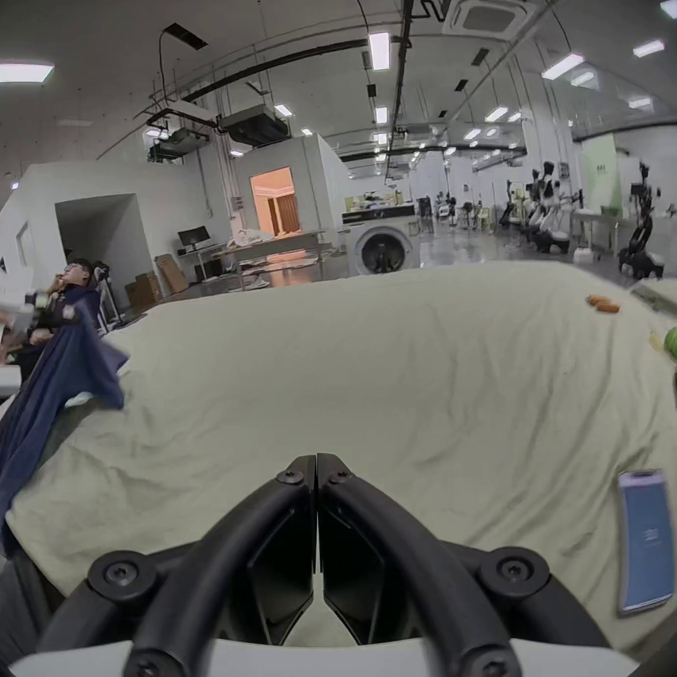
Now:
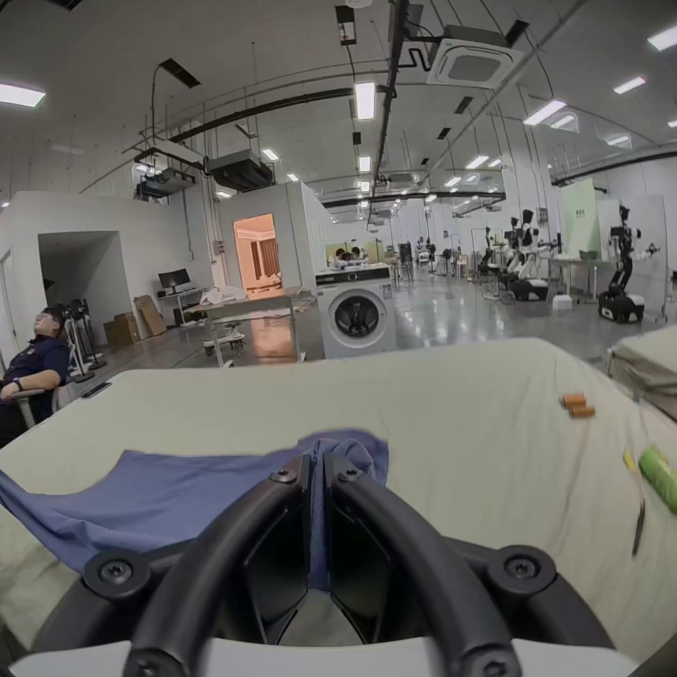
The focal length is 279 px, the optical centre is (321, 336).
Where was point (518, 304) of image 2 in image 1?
[540, 256]
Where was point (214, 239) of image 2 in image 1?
[232, 195]
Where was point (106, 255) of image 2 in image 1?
[124, 218]
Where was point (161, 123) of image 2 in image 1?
[170, 85]
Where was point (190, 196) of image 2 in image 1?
[205, 155]
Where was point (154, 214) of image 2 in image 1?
[169, 175]
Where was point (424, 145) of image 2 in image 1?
[441, 97]
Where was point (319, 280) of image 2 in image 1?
[345, 219]
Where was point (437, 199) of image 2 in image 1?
[456, 152]
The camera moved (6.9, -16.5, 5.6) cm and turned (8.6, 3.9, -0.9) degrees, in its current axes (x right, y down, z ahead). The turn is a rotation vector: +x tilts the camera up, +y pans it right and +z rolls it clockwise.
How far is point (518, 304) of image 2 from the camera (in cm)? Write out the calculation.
Match in image 1: (540, 256)
Lens distortion: too large to triangulate
Depth by eye ≈ 384.6 cm
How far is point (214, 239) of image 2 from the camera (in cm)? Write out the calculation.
Match in image 1: (232, 195)
Lens distortion: too large to triangulate
Depth by eye ≈ 669.6 cm
